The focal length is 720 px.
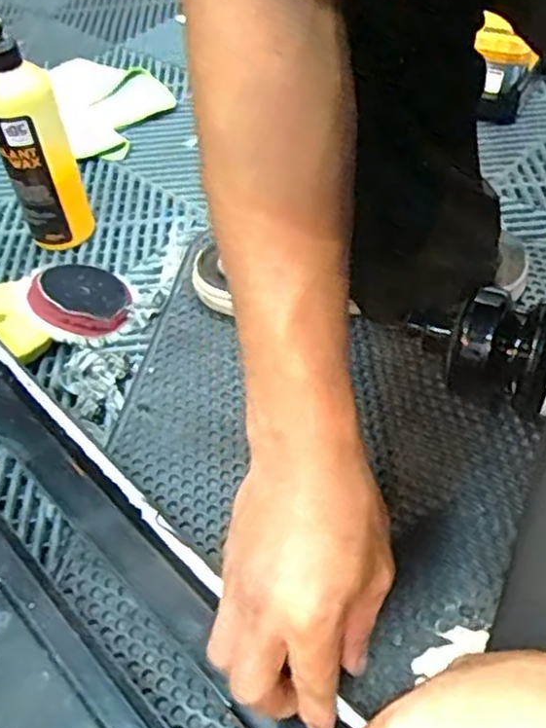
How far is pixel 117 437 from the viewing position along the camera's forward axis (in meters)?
0.54

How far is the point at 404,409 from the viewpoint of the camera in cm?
54.5

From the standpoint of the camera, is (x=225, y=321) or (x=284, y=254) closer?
(x=284, y=254)

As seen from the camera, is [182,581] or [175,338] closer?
[182,581]

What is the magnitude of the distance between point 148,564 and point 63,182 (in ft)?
1.21

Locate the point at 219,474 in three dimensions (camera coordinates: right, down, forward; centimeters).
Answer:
(-3.9, 8.0, 51.6)

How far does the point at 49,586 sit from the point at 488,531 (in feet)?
0.94

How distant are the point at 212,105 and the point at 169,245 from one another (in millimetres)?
375

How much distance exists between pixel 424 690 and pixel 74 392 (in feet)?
1.25

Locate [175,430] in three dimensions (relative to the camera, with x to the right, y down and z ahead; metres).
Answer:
(-0.074, 0.051, 0.544)

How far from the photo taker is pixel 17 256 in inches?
27.84

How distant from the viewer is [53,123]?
627 mm

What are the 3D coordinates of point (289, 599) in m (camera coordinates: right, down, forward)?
(0.008, 0.108, 0.330)

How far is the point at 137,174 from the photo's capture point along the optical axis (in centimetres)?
78.2

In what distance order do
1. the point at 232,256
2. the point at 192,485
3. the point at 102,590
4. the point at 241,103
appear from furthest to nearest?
the point at 192,485 > the point at 102,590 > the point at 232,256 > the point at 241,103

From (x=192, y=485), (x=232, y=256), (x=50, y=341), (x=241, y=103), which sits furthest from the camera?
(x=50, y=341)

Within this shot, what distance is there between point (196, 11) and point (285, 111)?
6.1 centimetres

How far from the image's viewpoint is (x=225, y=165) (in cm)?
33.4

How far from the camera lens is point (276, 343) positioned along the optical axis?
0.35 m

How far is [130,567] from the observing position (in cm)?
47.1

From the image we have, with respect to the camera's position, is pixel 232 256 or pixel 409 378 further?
pixel 409 378

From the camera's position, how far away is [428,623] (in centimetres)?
43.5

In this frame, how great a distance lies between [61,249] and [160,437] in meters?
0.26
